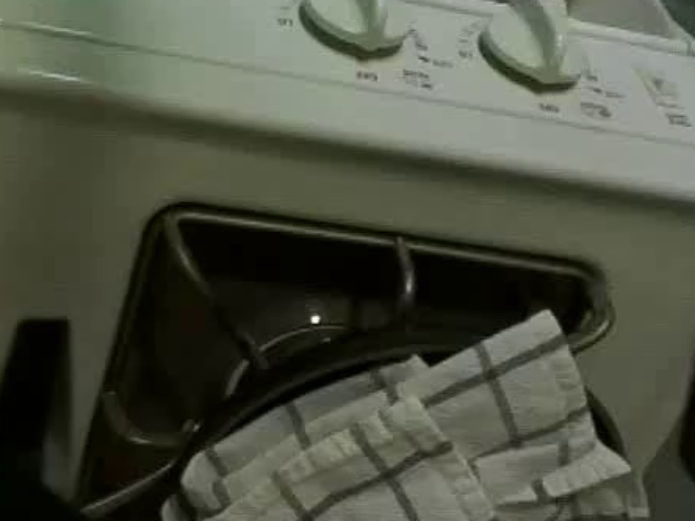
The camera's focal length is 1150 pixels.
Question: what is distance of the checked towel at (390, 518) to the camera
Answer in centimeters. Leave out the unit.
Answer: 45.1

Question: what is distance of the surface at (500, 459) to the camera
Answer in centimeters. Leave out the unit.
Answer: 46.0

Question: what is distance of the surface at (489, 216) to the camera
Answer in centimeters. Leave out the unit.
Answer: 45.6

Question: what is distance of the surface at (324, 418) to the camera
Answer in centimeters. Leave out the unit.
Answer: 44.1

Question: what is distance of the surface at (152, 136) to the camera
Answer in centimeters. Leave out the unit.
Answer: 40.6

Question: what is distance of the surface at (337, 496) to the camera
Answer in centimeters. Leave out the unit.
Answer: 44.6

